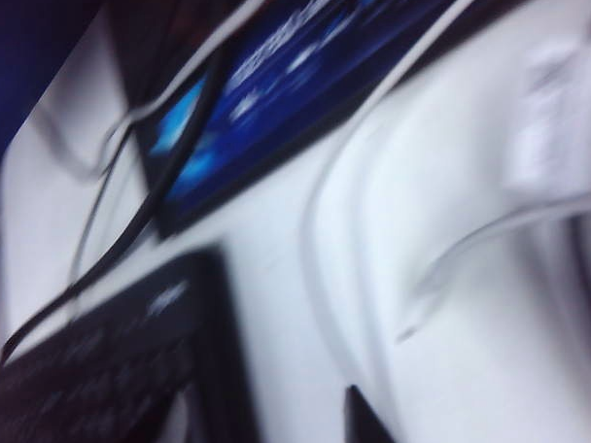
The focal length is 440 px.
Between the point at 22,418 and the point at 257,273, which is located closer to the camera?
the point at 257,273

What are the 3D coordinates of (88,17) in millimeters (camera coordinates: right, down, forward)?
(-163, -161, 353)

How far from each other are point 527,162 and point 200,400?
16.9cm

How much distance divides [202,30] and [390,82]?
0.12 metres

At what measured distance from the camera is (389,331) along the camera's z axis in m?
0.16

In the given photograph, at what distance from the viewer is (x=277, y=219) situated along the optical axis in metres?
0.20

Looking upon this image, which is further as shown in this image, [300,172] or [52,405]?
[52,405]

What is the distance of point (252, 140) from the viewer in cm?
20.6

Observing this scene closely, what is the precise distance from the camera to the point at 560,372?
0.12 metres

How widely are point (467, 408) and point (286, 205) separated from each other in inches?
4.23

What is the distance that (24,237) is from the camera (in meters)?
0.43

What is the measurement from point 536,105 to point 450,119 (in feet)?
0.12

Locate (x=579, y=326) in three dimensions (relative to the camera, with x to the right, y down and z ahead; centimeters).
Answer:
(7.9, 2.9, 12.2)

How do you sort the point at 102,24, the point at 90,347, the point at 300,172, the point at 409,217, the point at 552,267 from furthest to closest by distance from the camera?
the point at 102,24 > the point at 90,347 > the point at 300,172 > the point at 409,217 > the point at 552,267

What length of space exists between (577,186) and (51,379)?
0.34 metres

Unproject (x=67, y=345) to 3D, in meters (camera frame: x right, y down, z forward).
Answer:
(-0.154, 0.084, 0.305)

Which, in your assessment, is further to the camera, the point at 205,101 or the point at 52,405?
the point at 52,405

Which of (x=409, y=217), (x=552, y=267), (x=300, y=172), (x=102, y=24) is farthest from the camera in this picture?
(x=102, y=24)

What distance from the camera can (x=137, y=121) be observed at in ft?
0.91

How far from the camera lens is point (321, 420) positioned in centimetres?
18.3

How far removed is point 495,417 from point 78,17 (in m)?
0.39

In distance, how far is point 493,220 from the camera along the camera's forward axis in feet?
0.46

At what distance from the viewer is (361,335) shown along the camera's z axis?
0.563 feet
